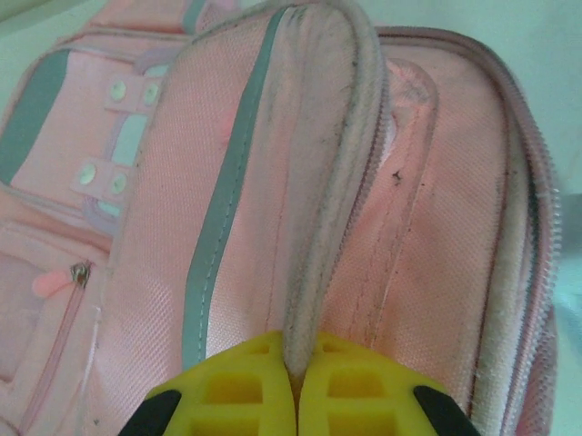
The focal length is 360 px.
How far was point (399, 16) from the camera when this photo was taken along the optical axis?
371mm

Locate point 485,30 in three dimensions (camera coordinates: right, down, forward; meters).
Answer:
(0.203, -0.195, 0.372)

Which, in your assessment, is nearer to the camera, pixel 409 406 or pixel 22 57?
pixel 409 406

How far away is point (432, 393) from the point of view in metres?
0.061

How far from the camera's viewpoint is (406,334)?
9.3 centimetres

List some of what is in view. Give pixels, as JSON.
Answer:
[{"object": "backpack", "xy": [323, 182]}]

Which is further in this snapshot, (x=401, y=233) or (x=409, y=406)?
(x=401, y=233)

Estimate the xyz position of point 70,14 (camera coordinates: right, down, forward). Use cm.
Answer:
(-22.5, -20.4, 36.0)

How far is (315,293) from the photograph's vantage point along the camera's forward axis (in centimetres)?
7.8

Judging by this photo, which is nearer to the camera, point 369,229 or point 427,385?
point 427,385

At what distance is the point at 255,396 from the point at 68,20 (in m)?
0.431

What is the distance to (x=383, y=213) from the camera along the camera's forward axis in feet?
0.334

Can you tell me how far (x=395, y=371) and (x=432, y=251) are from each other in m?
0.038

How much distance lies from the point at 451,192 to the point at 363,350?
0.049m

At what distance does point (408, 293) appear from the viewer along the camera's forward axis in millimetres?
96

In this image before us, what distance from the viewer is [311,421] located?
55mm

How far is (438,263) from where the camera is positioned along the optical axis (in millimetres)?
93
